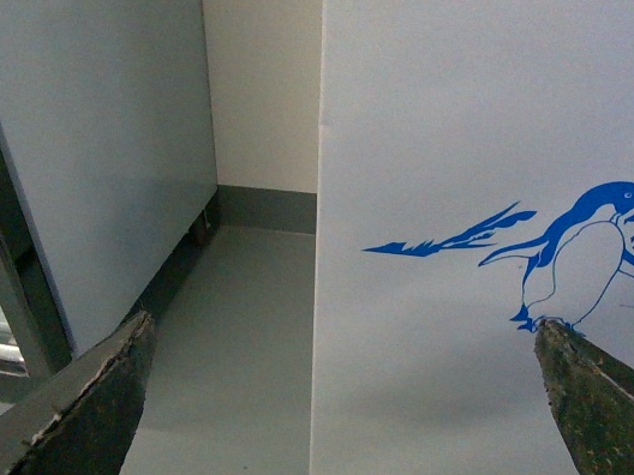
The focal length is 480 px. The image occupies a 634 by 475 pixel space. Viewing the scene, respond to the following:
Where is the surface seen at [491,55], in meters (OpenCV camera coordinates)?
(0.099, -0.103, 0.273)

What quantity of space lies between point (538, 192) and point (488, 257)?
59mm

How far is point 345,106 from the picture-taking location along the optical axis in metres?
0.303

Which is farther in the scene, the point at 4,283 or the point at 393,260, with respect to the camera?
the point at 4,283

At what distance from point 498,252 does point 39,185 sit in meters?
0.460

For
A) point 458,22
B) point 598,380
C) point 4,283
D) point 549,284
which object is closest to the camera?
point 598,380

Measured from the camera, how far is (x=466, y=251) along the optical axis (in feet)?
1.141

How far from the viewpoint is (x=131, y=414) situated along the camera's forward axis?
3.49 inches

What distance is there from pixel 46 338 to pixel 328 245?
39.1cm

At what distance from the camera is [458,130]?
0.299 metres

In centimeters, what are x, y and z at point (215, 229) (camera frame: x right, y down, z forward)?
(-23.8, -1.8, 111.7)

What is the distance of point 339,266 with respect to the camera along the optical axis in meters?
0.376

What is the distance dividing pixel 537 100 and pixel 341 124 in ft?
0.382

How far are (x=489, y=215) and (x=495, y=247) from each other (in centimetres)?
2.8

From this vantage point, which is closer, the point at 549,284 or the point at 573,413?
the point at 573,413

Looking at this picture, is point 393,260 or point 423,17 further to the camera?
point 393,260

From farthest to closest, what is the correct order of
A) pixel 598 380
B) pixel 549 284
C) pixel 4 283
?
1. pixel 4 283
2. pixel 549 284
3. pixel 598 380

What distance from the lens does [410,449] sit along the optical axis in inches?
18.80

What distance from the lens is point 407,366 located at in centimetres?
41.7

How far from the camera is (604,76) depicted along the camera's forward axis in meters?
0.269

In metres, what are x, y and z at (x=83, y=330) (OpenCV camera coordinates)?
(-0.307, 0.122, 0.619)

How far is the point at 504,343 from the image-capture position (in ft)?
1.273

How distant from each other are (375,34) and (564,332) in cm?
22.8
